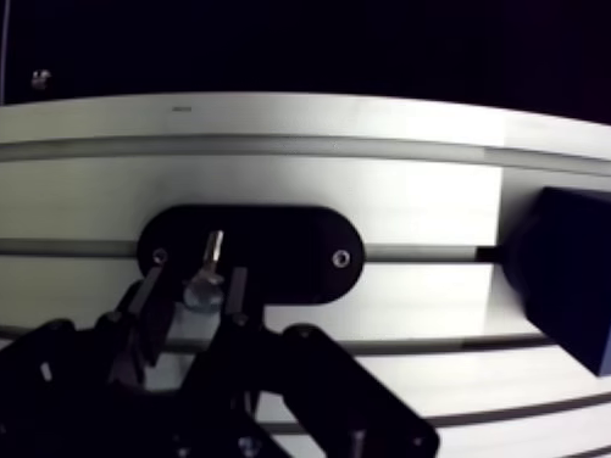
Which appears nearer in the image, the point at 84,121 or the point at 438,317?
the point at 84,121

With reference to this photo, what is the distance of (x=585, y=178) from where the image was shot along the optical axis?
222 millimetres

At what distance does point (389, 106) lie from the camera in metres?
0.21

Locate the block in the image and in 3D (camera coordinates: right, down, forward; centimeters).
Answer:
(599,286), at (12.8, 2.4, 17.2)

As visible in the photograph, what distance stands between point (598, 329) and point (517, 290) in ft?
0.18

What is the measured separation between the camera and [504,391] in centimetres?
24.4

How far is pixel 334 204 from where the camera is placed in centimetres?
21.6

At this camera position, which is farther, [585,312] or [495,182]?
[495,182]

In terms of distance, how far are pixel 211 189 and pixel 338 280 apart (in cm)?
7.1

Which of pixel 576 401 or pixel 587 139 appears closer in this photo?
pixel 587 139

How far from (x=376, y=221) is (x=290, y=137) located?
0.183 ft

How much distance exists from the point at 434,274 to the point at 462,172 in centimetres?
5.2

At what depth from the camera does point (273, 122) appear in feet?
0.68

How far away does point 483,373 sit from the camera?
0.788ft

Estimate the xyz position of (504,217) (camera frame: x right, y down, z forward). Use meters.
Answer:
(0.101, -0.006, 0.223)

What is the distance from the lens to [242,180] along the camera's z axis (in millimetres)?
211

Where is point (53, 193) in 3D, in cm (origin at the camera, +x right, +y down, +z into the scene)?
(-12.4, -1.8, 20.6)

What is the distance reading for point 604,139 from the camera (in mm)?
218
